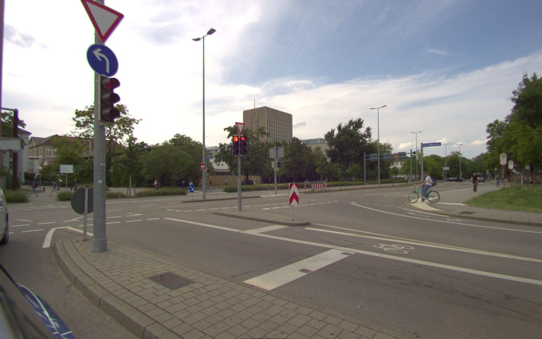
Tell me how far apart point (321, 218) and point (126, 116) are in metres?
54.6

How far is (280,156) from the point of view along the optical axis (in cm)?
2680

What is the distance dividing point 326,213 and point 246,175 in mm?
45290

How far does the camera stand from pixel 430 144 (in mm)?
16928

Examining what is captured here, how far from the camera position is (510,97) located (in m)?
23.3

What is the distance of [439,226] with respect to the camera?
9.68m

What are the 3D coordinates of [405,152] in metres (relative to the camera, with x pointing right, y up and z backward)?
(32.26, 3.57, -65.63)

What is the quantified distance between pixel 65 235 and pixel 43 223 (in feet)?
12.7

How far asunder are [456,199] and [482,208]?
443 cm

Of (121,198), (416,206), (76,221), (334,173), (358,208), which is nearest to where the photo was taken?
(76,221)

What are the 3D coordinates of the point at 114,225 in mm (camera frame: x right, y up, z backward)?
(-4965, -1801, -9173)

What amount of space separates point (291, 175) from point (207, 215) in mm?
56208

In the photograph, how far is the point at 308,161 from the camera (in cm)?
7826

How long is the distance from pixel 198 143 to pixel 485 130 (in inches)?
2322

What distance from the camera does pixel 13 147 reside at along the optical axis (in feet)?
123

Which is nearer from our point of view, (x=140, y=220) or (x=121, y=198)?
(x=140, y=220)

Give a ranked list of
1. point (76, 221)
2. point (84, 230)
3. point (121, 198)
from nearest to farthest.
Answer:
point (84, 230)
point (76, 221)
point (121, 198)

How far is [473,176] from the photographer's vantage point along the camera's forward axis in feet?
80.7

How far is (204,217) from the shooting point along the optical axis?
11288mm

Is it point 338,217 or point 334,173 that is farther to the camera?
point 334,173

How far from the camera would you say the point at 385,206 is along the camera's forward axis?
15571 millimetres

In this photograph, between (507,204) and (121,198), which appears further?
(121,198)

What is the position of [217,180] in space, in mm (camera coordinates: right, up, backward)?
(-10815, -2562, -61530)
